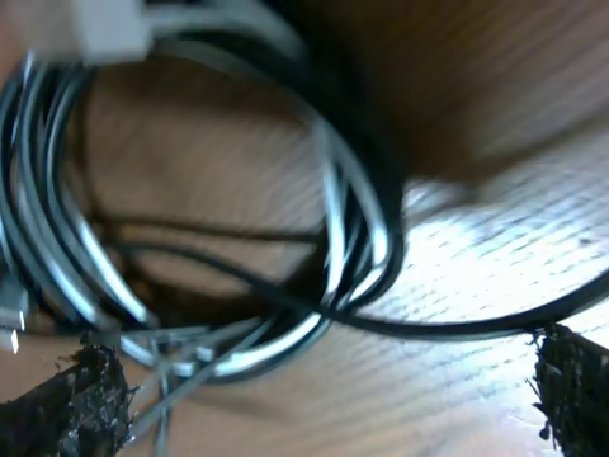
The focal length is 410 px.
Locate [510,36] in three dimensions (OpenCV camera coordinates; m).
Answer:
(0.050, -0.046, 0.096)

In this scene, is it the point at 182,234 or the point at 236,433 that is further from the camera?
the point at 236,433

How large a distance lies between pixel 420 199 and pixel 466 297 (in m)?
0.036

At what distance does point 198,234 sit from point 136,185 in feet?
0.083

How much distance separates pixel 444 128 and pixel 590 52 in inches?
1.45

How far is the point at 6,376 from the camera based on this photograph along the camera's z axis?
19.4cm

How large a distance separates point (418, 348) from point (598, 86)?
9.3cm

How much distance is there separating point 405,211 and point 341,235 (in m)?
0.020

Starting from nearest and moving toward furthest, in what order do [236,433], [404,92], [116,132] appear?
1. [404,92]
2. [116,132]
3. [236,433]

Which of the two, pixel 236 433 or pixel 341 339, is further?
pixel 236 433

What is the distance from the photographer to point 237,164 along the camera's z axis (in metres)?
0.125

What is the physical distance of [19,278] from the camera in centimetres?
14.8

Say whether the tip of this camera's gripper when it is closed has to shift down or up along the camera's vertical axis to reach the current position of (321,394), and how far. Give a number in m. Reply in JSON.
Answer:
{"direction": "down", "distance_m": 0.029}

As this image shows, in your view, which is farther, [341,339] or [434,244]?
[341,339]

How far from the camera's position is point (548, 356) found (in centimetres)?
8.4

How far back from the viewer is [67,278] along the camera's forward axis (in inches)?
5.64

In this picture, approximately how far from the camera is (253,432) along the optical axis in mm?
176

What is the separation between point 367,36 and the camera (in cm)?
10.3

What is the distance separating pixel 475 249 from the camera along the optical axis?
121 mm

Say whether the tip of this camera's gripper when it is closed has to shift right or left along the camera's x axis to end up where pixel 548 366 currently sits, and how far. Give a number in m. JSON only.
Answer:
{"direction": "right", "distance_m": 0.048}

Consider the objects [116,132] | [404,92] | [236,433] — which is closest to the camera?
[404,92]

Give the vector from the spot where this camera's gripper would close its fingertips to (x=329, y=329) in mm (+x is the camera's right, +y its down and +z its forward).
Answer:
(5, 1, 49)

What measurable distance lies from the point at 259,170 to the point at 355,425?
0.108 m

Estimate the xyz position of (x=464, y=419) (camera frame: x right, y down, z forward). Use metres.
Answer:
(0.059, 0.070, 0.149)

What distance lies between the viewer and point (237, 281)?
14.3 cm

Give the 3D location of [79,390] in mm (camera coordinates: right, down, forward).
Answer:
(-42, 30, 77)

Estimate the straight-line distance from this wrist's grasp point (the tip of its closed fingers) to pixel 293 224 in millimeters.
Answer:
50
